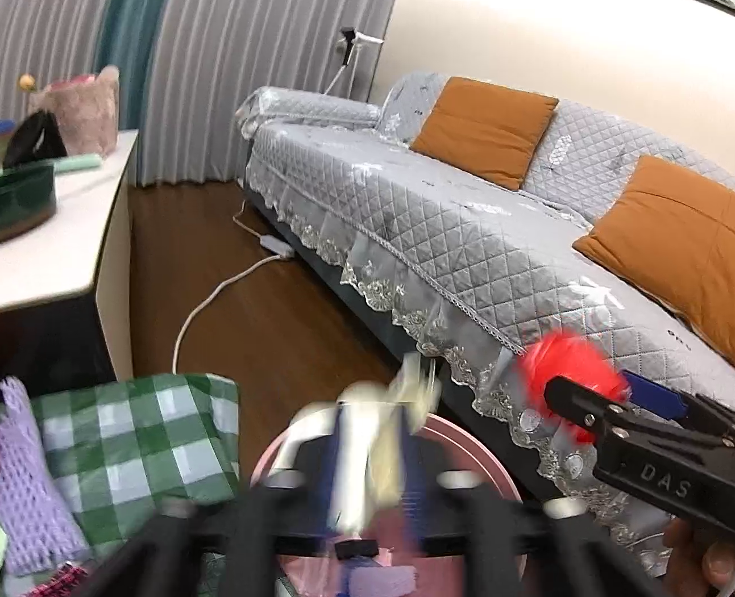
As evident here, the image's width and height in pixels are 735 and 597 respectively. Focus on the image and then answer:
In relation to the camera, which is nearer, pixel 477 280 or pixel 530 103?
pixel 477 280

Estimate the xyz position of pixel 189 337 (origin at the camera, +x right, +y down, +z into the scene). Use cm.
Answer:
(-43.2, 8.7, 76.5)

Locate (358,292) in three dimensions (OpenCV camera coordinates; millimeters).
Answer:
(-22, -14, 857)

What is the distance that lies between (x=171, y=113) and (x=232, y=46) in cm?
51.2

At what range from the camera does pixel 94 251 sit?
23.8cm

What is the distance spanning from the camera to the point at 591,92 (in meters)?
0.926

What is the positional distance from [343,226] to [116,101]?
2.171ft

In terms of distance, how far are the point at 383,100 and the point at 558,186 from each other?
1.397 meters

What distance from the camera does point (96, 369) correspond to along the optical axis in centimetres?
23.1

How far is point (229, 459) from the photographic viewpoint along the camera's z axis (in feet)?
0.757

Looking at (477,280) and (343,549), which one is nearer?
(343,549)

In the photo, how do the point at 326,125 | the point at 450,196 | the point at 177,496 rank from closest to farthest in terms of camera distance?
the point at 177,496, the point at 450,196, the point at 326,125

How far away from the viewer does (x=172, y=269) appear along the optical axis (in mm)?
1005

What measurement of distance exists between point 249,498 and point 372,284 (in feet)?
2.308

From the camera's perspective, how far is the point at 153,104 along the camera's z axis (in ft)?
4.746

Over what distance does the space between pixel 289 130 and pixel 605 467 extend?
1.428 metres

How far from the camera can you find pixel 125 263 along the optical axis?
556 mm

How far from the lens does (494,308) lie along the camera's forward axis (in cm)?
53.5

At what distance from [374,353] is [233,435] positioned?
0.610 m

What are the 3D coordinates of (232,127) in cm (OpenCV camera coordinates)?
(-80.0, -103.1, 180.1)

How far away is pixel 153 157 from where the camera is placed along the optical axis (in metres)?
1.634

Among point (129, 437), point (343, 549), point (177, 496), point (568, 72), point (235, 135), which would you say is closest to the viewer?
point (177, 496)

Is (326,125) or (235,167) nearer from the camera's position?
(326,125)
